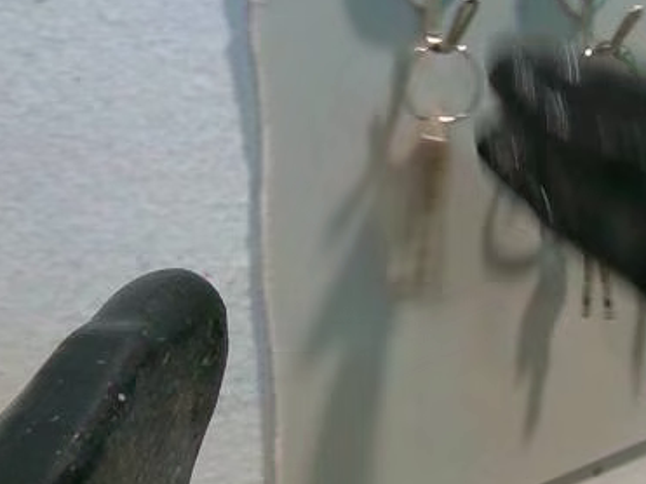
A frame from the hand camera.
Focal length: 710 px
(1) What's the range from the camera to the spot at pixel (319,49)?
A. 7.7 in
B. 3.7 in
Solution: A. 7.7 in
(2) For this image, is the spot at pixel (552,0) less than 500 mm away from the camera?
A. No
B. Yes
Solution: B. Yes
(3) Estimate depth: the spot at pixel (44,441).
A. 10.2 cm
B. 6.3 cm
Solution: B. 6.3 cm
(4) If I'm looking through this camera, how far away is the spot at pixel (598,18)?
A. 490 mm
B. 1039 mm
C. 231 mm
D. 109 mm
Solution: C. 231 mm
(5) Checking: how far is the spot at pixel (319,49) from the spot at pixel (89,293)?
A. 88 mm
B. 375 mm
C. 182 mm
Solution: A. 88 mm
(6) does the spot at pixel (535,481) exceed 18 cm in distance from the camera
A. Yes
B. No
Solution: A. Yes
